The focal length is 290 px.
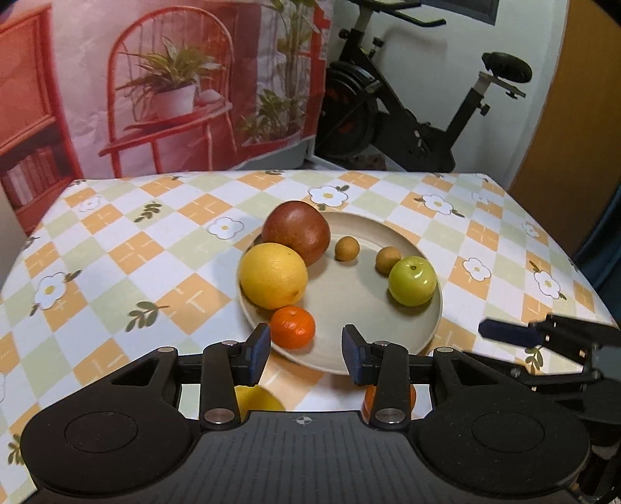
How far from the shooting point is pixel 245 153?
100.7 centimetres

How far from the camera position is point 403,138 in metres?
1.15

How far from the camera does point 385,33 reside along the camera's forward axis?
1090 millimetres

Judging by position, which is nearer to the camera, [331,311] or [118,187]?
[331,311]

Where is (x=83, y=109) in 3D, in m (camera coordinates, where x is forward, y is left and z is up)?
(0.459, 0.517, 0.357)

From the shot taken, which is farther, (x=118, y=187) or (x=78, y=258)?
(x=118, y=187)

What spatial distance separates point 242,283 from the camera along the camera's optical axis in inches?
9.36

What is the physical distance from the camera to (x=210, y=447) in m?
0.05

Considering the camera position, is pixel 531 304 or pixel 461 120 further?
pixel 461 120

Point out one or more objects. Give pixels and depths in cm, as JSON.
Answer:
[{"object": "exercise bike", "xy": [408, 116], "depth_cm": 96.8}, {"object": "green apple", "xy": [412, 281], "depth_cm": 25.2}, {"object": "beige plate", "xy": [349, 302], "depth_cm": 27.2}, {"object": "red apple", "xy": [297, 231], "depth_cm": 26.0}, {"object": "tangerine", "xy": [292, 327], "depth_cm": 21.8}, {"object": "large yellow citrus", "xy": [274, 275], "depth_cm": 22.7}]

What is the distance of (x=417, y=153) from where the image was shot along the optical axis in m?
1.14

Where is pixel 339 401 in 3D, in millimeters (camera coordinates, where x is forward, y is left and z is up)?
(208, -27, -109)

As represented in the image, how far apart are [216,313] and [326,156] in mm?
1318

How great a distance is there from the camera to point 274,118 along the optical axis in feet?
3.35

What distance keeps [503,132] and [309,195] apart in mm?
1236

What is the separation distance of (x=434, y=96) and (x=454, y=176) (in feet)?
3.08

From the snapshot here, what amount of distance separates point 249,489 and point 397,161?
1.39 meters

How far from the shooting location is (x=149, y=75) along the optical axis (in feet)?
1.81
